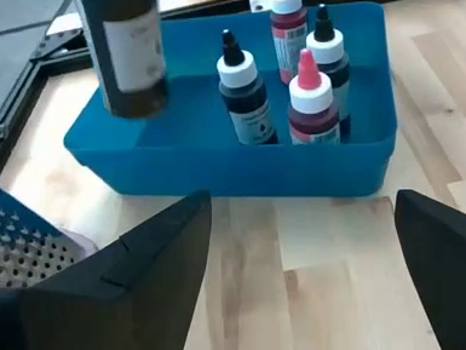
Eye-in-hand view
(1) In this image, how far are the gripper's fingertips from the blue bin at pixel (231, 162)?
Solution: 177 millimetres
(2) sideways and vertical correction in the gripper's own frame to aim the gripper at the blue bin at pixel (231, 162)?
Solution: left 39 millimetres, down 59 millimetres
